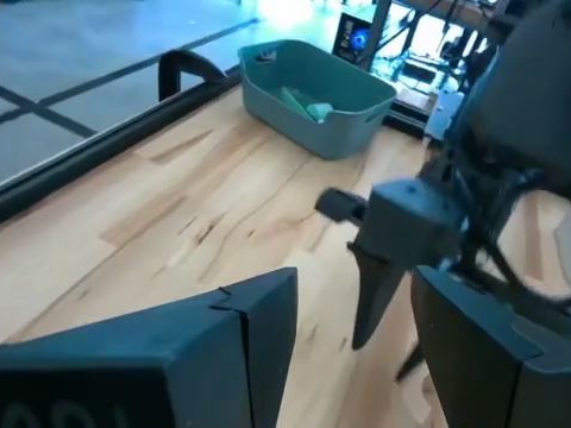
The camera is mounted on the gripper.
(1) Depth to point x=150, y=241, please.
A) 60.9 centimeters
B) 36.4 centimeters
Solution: B) 36.4 centimeters
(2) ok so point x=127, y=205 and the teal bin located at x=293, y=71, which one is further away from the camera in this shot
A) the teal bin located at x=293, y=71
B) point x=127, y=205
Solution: A) the teal bin located at x=293, y=71
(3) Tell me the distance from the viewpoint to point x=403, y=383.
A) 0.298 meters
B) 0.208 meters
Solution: A) 0.298 meters
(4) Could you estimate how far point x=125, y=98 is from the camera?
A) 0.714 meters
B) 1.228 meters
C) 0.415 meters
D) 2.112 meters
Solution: D) 2.112 meters
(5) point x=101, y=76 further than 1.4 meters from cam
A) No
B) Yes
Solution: B) Yes
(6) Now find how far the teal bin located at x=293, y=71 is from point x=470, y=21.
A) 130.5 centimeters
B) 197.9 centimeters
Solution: A) 130.5 centimeters
